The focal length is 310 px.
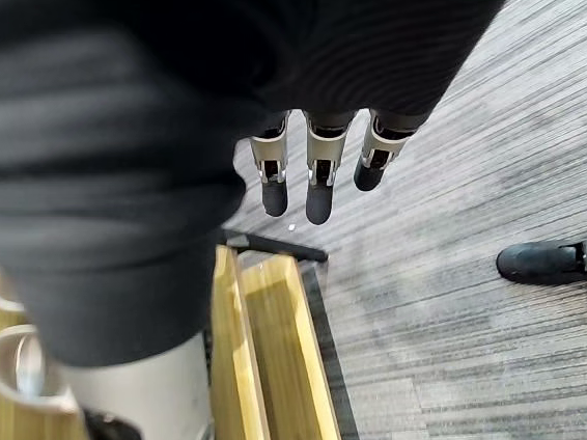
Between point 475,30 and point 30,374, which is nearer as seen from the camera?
point 475,30

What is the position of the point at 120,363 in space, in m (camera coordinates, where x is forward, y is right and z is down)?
(0.054, -0.030, 0.025)

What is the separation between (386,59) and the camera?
0.066 m

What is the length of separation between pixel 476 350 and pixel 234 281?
421 mm

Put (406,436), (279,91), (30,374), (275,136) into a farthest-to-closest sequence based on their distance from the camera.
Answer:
(406,436)
(30,374)
(275,136)
(279,91)

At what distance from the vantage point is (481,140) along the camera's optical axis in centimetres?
57.3

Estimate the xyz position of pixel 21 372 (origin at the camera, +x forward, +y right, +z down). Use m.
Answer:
(0.387, -0.343, 0.192)

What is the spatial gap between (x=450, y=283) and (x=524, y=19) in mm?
500

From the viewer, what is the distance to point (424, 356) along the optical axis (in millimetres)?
564

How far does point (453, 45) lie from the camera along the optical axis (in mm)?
65

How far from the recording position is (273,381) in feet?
1.986

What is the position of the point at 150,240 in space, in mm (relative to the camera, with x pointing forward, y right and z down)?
(50, -23, 3)

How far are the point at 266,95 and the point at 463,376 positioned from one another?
0.618 m

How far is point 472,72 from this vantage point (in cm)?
60.5

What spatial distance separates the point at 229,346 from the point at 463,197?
47.9 cm

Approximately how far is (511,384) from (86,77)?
2.099 feet

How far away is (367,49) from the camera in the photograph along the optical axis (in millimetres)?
63

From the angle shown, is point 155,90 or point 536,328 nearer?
point 155,90

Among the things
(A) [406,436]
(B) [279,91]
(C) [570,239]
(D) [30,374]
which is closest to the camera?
(B) [279,91]

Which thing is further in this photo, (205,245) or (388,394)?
(388,394)

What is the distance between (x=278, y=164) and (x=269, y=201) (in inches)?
1.13

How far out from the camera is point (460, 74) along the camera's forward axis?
618 millimetres

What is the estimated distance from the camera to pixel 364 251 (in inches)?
26.41
